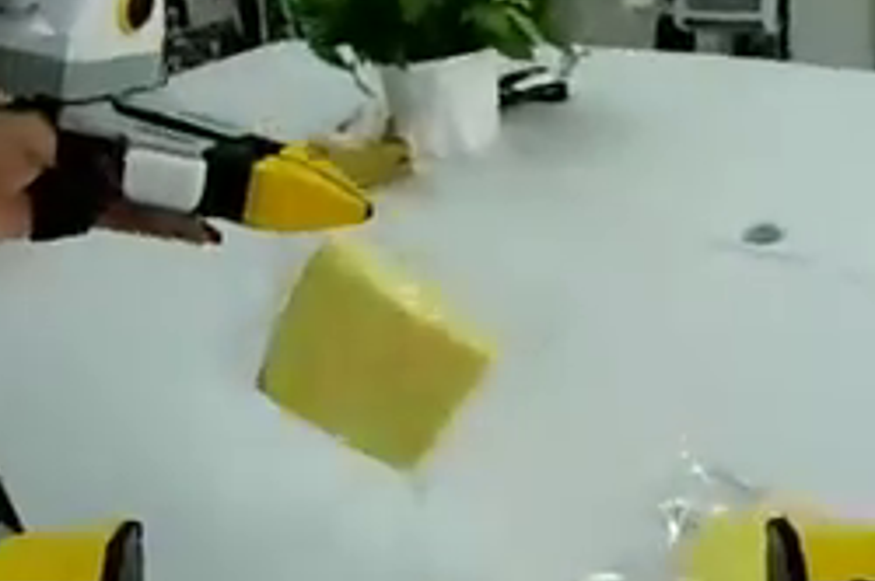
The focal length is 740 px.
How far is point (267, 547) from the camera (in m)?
0.389
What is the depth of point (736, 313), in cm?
52.8
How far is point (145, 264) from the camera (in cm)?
79.3
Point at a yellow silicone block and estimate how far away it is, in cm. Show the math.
Pixel: (372, 358)
Opposite edges: (287, 301), (453, 411)
Size in the image = √((453 − 287)² + (411 − 301)²) = 199 px
Physical size ≈ 8.2 cm
Distance from the camera = focal length × physical size / size in the image = 740 × 8.2 / 199 = 30.5 cm
